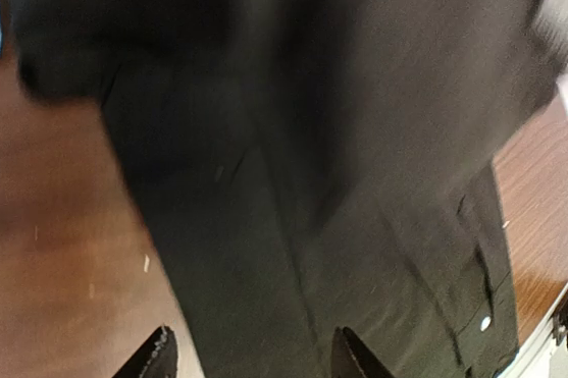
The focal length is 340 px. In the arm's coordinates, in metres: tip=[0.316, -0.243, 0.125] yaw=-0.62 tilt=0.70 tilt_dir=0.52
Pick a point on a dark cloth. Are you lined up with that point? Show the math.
Dark cloth: at (313, 81)
Going straight down, the gripper lands at: (191, 288)
Error right in the picture ≈ 0.082 m
Error up in the picture ≈ 0.143 m
Picture right, in the arm's axes = (cos(yaw), sin(yaw)) = (cos(-0.62), sin(-0.62)) = (0.814, -0.581)
Picture up, in the arm's axes = (-sin(yaw), cos(yaw)) = (0.581, 0.814)
Move = error right * picture right + error up * picture up = 0.082 * (0.814, -0.581) + 0.143 * (0.581, 0.814) = (0.150, 0.069) m
Target = tip + move = (0.316, -0.243) + (0.150, 0.069) = (0.466, -0.174) m
Distance to move = sqrt(0.150^2 + 0.069^2) = 0.165 m
Lined up (within 0.02 m)? 0.165 >= 0.02, so no
